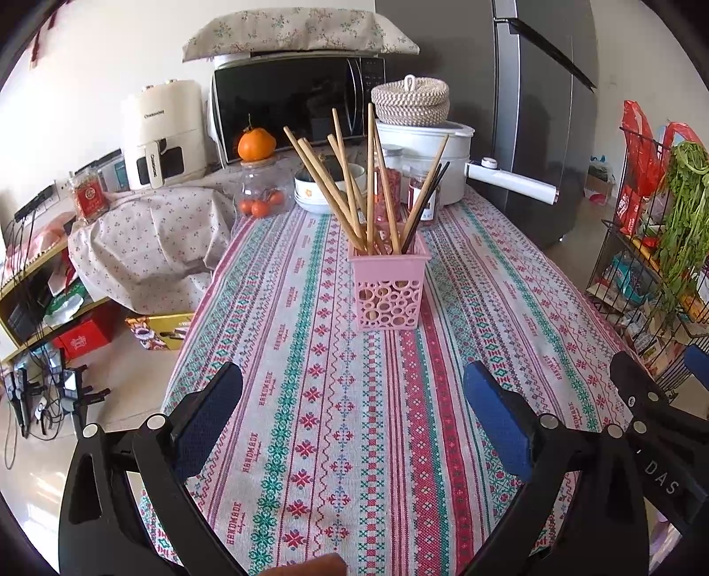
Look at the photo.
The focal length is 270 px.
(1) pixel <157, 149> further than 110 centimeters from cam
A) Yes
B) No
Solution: B) No
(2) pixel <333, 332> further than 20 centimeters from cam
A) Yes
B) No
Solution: A) Yes
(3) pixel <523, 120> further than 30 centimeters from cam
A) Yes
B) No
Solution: A) Yes
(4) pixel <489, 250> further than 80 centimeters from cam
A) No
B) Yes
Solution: A) No
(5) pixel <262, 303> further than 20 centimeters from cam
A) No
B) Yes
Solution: B) Yes
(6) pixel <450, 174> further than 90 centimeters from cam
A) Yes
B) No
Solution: B) No
